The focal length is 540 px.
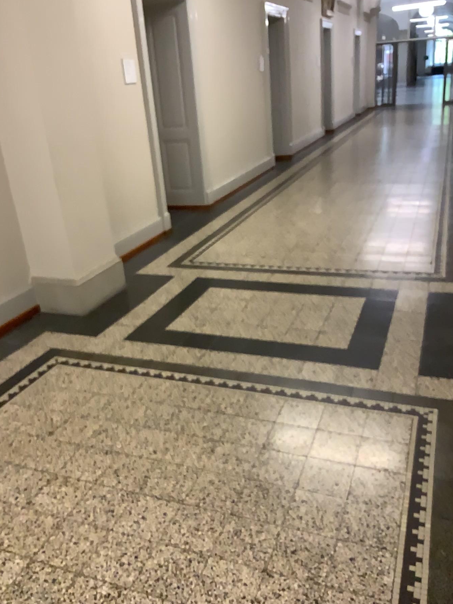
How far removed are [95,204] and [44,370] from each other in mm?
1397

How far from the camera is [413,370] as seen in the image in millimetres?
2929

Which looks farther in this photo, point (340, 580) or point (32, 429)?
point (32, 429)

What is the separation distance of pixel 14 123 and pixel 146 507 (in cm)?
264

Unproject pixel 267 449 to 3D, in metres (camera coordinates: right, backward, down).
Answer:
(0.18, -2.41, 0.65)

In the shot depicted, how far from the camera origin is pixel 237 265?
15.6 feet

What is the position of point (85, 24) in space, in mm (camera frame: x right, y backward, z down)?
(-1011, -3889, -1985)

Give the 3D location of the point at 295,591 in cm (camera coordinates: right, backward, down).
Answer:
(22, -174, 92)

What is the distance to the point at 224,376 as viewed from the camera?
3026 mm

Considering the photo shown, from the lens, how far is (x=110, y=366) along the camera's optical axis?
323 cm

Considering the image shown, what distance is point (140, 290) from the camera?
436 cm

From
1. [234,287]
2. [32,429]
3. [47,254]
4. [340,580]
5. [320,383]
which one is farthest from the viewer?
[234,287]

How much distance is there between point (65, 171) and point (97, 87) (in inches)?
34.1

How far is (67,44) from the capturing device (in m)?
3.65

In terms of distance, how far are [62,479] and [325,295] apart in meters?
2.36

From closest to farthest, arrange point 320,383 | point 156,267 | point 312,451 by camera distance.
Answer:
point 312,451, point 320,383, point 156,267

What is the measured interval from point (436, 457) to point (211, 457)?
37.3 inches

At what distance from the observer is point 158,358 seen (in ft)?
10.7

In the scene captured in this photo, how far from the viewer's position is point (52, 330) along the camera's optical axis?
3764 mm

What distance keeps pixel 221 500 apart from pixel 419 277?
2751mm

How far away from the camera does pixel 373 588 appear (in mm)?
1727

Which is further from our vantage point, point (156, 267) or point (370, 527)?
point (156, 267)

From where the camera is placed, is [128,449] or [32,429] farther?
[32,429]
